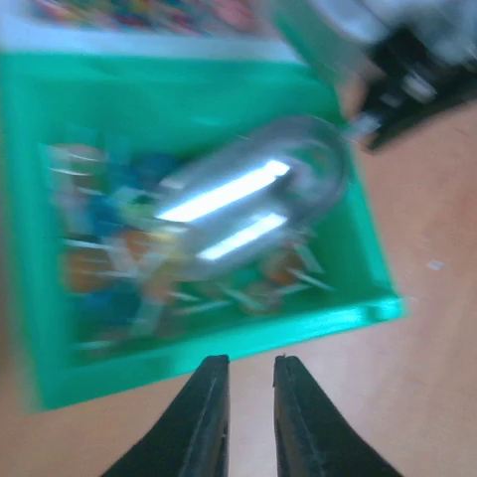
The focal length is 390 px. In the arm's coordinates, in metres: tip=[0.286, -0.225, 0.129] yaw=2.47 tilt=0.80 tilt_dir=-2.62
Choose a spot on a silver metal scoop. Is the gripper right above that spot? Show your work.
Silver metal scoop: pixel (241, 199)
Spot straight below the gripper: (174, 368)
Offset right in the image ≈ 0.025 m
Offset up in the image ≈ 0.085 m
Image right, in the arm's axes = (cos(yaw), sin(yaw)) = (cos(2.47), sin(2.47)) = (-0.783, 0.622)
Image up, in the arm's axes = (-sin(yaw), cos(yaw)) = (-0.622, -0.783)
Move = offset right * image right + offset up * image up = 0.025 * (-0.783, 0.622) + 0.085 * (-0.622, -0.783) = (-0.072, -0.051) m
New position = tip + move = (0.286, -0.225) + (-0.072, -0.051) = (0.214, -0.276) m
Distance to move = sqrt((-0.072)^2 + (-0.051)^2) = 0.088 m
Lined up (within 0.02 m)? 0.088 >= 0.02, so no
